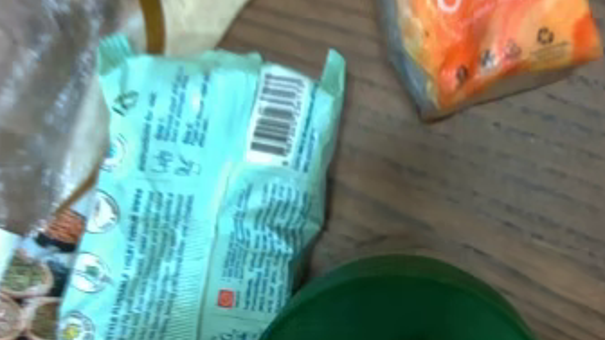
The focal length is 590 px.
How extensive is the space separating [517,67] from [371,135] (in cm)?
5.3

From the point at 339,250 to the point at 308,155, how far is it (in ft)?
0.121

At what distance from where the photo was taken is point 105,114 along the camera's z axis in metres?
0.189

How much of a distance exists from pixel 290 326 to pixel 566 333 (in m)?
0.114

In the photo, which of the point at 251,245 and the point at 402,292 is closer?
the point at 402,292

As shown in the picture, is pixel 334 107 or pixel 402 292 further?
pixel 334 107

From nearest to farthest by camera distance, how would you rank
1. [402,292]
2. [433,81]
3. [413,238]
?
1. [402,292]
2. [433,81]
3. [413,238]

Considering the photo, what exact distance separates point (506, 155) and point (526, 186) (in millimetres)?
12

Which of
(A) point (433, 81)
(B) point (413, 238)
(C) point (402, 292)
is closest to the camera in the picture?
(C) point (402, 292)

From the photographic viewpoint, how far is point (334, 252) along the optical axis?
0.640 feet

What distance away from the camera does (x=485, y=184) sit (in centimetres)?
18.8

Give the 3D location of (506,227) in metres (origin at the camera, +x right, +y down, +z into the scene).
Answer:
(0.067, 0.019, 0.186)

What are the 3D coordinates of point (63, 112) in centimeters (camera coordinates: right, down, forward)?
(-7.2, -1.7, 18.7)

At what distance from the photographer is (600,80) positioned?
183 mm

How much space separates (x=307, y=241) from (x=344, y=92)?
51mm

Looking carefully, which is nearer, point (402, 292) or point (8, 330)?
point (402, 292)

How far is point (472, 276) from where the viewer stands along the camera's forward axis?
0.183m

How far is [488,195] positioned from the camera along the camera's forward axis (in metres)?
0.187

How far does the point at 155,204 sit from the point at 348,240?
6.2cm

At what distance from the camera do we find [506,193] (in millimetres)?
186

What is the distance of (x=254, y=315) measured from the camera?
172 millimetres

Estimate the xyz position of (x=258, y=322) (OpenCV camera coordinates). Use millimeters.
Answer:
(-13, 45, 171)

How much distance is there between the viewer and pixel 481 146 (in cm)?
18.9
